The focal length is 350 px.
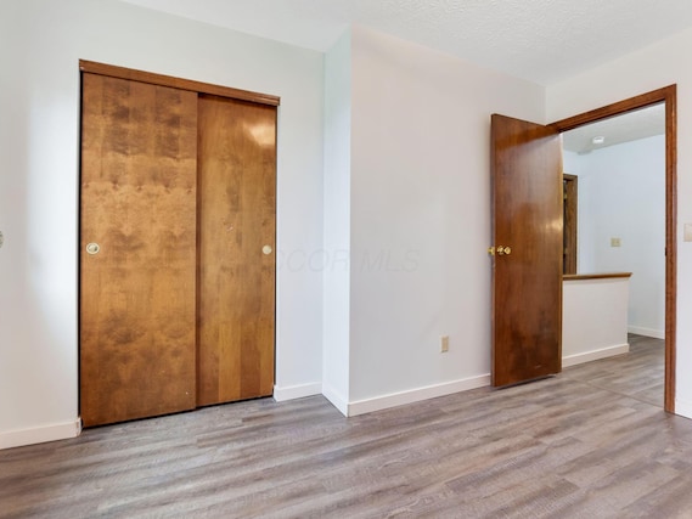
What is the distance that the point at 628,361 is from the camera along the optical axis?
11.1ft

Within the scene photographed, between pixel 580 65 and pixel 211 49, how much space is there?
270 cm

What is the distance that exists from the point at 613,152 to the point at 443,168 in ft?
12.4

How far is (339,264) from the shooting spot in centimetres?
231

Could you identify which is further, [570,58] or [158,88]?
[570,58]

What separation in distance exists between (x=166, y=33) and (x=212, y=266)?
1436 mm

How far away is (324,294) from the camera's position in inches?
99.5

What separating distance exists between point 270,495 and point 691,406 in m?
2.59

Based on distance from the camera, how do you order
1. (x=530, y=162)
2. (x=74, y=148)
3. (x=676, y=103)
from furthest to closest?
(x=530, y=162) → (x=676, y=103) → (x=74, y=148)

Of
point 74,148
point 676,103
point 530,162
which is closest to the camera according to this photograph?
point 74,148

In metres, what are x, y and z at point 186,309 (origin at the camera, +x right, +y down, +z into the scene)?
(-1.00, 0.31, 2.16)

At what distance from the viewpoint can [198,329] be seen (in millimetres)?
2250

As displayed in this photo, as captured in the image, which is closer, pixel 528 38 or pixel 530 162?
pixel 528 38

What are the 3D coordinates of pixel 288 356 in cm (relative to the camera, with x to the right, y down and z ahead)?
(-40, 69, 244)

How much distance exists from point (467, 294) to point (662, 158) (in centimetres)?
373

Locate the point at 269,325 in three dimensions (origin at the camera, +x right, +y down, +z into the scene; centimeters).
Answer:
(-54, 46, 244)

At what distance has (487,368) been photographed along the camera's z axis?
2735 mm

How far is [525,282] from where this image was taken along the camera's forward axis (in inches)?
110

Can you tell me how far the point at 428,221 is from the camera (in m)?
2.47

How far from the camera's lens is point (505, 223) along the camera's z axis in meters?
2.69

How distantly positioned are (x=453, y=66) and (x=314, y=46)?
3.36 ft

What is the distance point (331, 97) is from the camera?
243 centimetres
